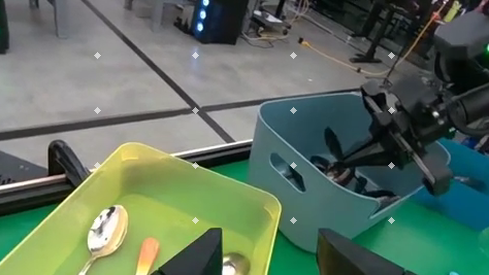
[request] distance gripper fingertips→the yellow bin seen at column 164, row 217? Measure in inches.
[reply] Around 11.5 in to the yellow bin seen at column 164, row 217.
